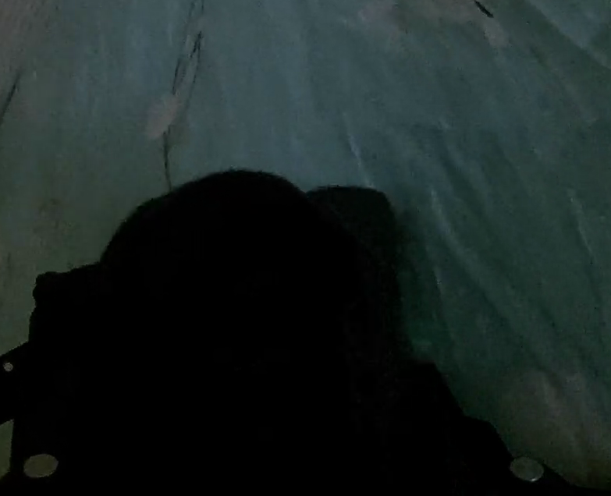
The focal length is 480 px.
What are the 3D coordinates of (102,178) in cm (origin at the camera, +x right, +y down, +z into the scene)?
(-12.4, -4.3, 27.4)

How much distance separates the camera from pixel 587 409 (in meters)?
0.079

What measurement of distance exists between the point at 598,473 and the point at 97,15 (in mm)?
381

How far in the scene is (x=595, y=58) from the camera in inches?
3.42

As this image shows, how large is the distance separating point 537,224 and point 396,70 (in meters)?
0.064

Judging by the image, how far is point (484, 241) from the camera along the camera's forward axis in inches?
4.13

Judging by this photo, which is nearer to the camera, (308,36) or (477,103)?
(477,103)

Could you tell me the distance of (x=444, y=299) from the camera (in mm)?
111

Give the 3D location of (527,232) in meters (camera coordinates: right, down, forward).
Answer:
(0.048, -0.004, 0.097)

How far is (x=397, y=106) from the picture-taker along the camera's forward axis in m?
0.131

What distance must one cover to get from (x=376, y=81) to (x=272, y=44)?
0.060m

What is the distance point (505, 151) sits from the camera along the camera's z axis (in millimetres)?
104

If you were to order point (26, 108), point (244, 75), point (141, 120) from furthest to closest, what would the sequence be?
point (26, 108) > point (141, 120) > point (244, 75)

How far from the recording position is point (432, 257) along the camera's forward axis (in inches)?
4.53

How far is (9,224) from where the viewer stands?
0.453m

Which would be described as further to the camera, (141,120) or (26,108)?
(26,108)

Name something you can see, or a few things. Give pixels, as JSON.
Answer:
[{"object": "pants", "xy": [240, 266]}]
